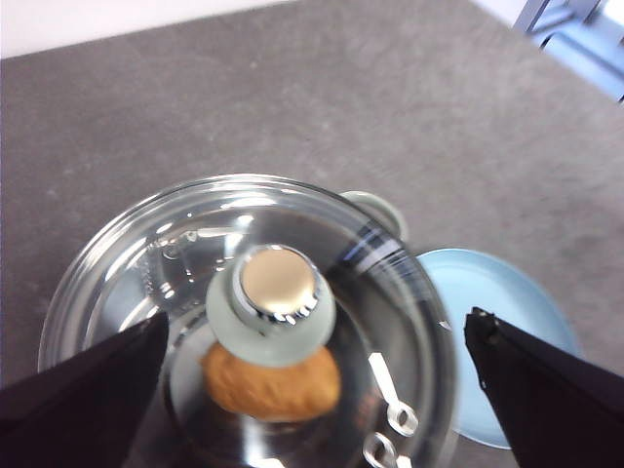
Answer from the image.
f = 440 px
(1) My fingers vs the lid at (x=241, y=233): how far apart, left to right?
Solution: left by 6.0 centimeters
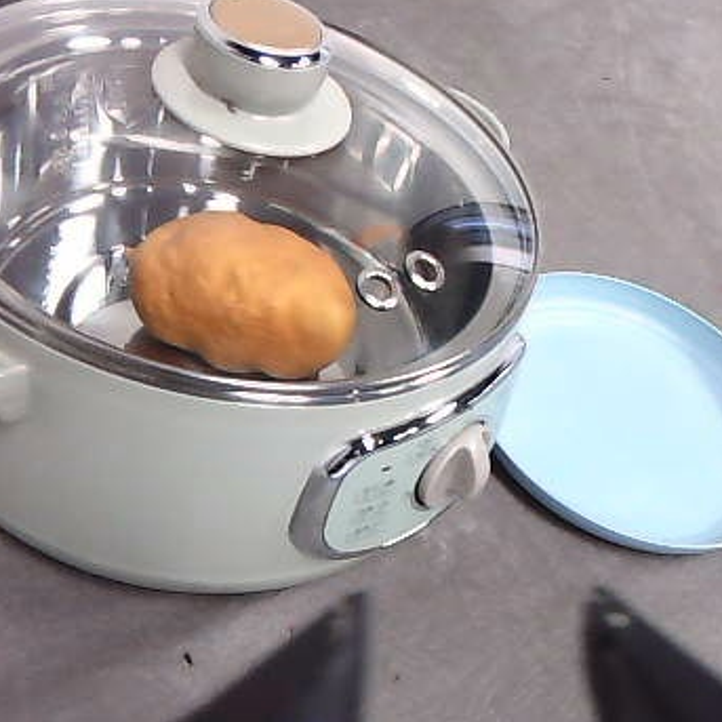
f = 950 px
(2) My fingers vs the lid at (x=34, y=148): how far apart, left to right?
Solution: left by 17.5 centimeters
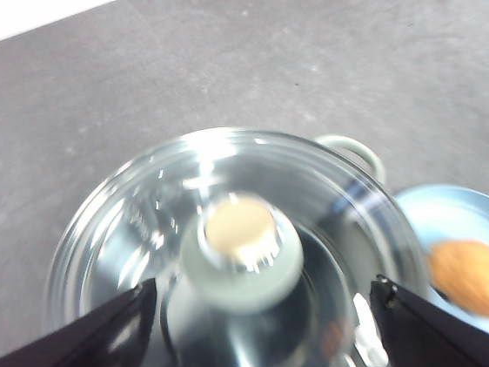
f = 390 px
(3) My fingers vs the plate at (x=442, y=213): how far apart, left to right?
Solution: right by 19.8 centimeters
